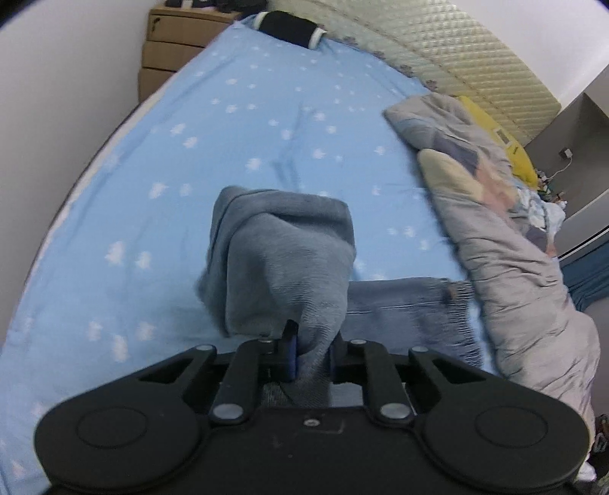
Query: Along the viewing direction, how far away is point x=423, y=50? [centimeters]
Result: 99.7
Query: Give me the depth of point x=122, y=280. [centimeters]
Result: 32.7
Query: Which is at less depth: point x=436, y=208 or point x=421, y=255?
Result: point x=421, y=255
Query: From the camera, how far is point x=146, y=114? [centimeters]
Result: 46.2
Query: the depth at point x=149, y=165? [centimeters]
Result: 41.9
